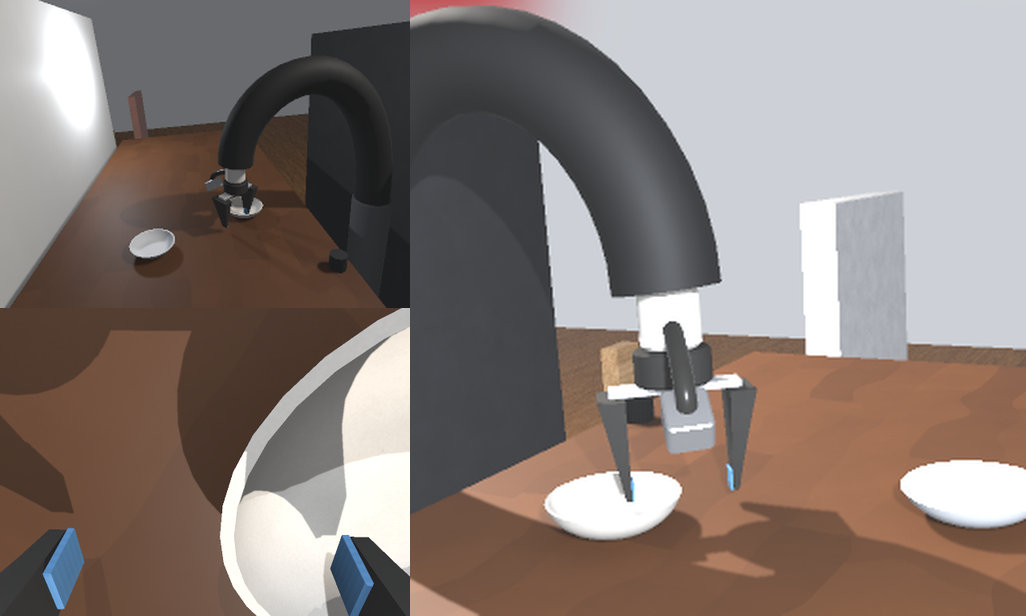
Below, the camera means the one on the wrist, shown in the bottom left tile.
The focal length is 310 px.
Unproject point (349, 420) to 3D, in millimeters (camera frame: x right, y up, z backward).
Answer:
(34, 10, -74)

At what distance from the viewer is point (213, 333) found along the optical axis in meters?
0.070

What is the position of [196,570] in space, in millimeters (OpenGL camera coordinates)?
(-3, -37, -105)

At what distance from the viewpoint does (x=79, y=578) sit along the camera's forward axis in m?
0.108

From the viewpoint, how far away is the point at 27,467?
87mm

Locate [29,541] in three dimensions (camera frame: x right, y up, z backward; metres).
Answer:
(-0.057, -0.026, -0.100)

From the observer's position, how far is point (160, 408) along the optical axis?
0.078 meters

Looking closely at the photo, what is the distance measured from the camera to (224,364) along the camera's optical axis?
72 millimetres

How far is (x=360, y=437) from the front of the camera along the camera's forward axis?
0.076 m

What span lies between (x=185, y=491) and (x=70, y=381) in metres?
0.041

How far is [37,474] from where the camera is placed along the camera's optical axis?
0.088m

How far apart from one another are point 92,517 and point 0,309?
57 millimetres

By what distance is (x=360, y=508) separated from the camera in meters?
0.086

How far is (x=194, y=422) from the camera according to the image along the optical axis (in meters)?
0.079
